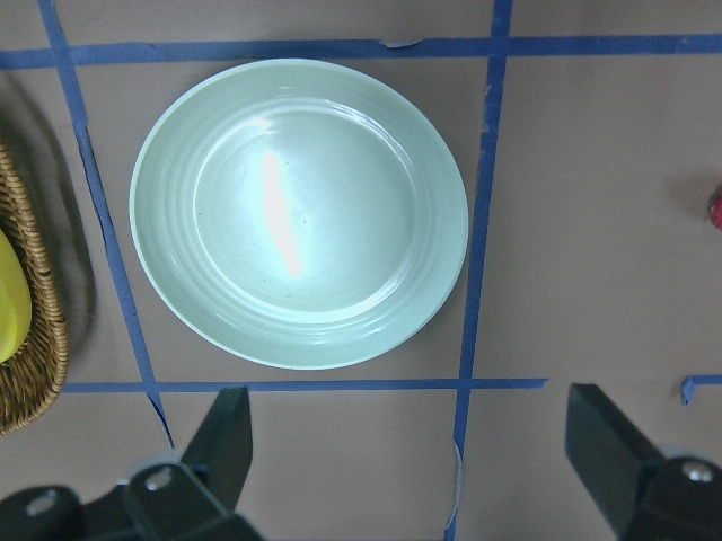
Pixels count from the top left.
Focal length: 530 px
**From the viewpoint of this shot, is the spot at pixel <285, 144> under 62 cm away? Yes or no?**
Yes.

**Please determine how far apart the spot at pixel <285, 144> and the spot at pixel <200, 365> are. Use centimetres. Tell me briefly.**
About 18.2 cm.

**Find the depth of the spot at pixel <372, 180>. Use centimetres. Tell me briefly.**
It's 31.2 cm away.

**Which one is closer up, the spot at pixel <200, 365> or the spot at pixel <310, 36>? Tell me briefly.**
The spot at pixel <310, 36> sits closer.

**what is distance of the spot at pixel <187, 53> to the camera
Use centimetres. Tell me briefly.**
28.3 cm.

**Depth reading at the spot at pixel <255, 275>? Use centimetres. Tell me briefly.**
Its depth is about 34.1 cm.

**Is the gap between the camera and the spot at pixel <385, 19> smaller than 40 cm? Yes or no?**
Yes.

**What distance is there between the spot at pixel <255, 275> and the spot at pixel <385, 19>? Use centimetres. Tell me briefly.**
~17.1 cm

